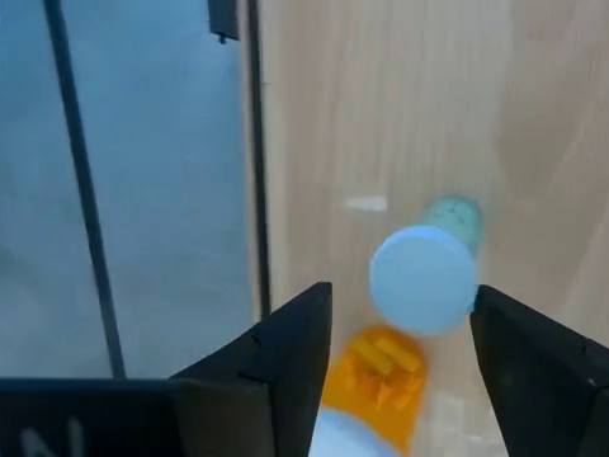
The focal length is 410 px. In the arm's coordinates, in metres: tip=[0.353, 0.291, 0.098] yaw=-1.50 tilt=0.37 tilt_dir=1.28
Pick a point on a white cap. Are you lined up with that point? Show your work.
White cap: pixel (423, 272)
Spot straight below the gripper: (404, 304)
Gap right in the picture ~ 0.007 m
Gap up in the picture ~ 0.013 m
Picture right, in the arm's axes = (cos(yaw), sin(yaw)) = (cos(-1.50), sin(-1.50)) = (0.071, -0.997)
Picture up, in the arm's axes = (-sin(yaw), cos(yaw)) = (0.997, 0.071)
Move = gap right * picture right + gap up * picture up = 0.007 * (0.071, -0.997) + 0.013 * (0.997, 0.071) = (0.013, -0.006) m
Goal = tip + move = (0.353, 0.291) + (0.013, -0.006) = (0.366, 0.285) m
Distance to move = sqrt(0.013**2 + (-0.006)**2) = 0.014 m
Lined up (within 0.02 m)? 0.014 < 0.02, so yes
